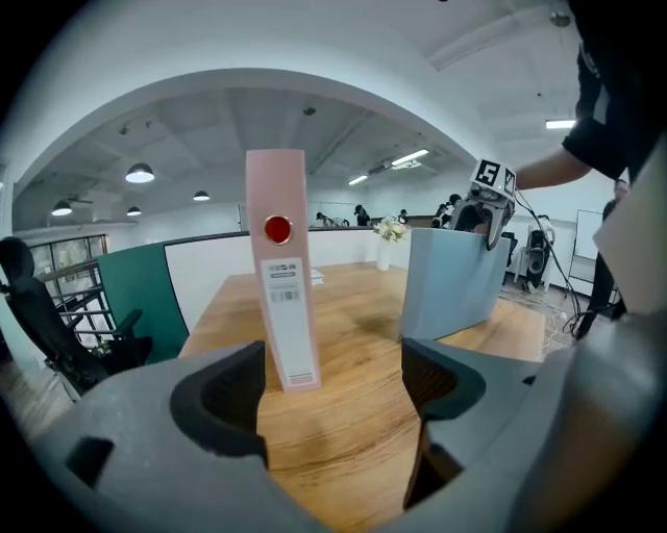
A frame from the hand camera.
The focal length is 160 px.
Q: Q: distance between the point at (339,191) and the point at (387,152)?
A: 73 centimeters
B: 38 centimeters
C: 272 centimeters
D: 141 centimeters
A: C: 272 centimeters
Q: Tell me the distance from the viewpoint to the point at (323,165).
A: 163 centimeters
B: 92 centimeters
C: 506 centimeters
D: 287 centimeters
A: C: 506 centimeters
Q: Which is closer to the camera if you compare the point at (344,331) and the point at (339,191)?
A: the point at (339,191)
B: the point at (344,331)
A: B: the point at (344,331)
